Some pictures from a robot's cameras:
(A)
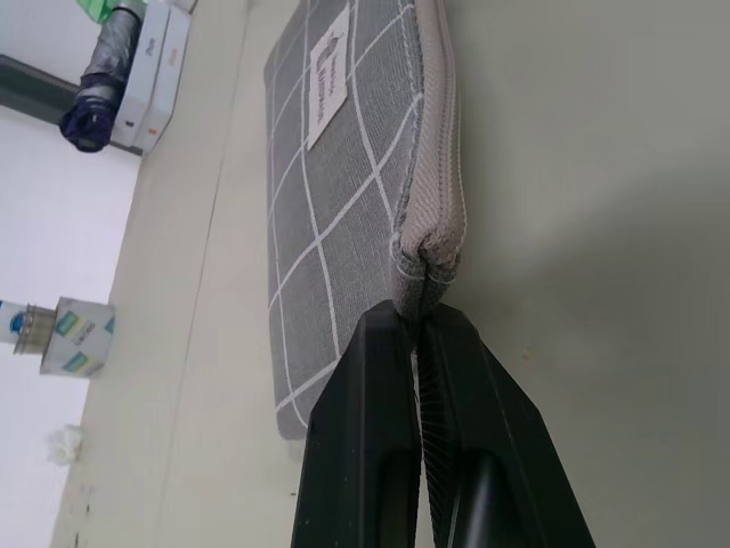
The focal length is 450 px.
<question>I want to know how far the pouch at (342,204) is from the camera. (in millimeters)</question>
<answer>approximately 140 mm</answer>
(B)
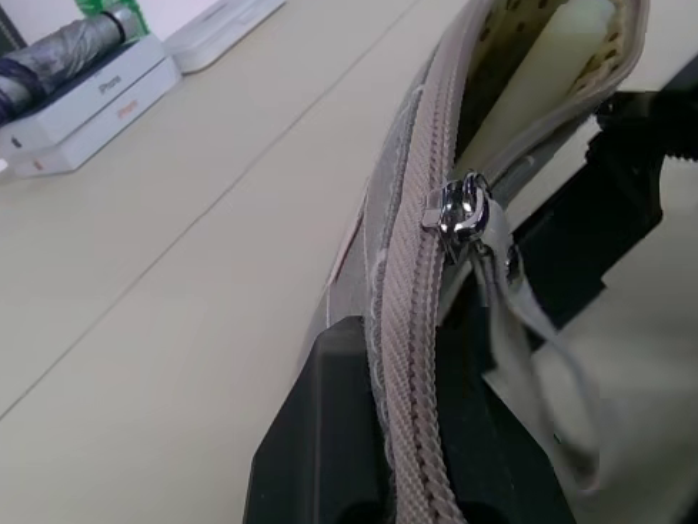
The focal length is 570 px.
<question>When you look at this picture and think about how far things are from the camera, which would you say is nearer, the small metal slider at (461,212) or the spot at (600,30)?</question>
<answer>the small metal slider at (461,212)</answer>
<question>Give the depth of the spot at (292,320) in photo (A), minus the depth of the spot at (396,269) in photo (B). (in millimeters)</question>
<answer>87 mm</answer>
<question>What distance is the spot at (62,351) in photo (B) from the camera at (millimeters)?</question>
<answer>approximately 279 mm</answer>
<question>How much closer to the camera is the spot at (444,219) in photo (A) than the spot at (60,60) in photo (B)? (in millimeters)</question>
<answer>440 mm</answer>
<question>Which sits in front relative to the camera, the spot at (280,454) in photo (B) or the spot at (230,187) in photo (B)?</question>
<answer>the spot at (280,454) in photo (B)</answer>
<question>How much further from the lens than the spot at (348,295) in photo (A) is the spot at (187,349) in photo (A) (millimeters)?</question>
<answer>approximately 170 mm</answer>
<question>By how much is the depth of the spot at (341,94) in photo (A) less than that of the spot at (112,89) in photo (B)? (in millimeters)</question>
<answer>382 mm</answer>
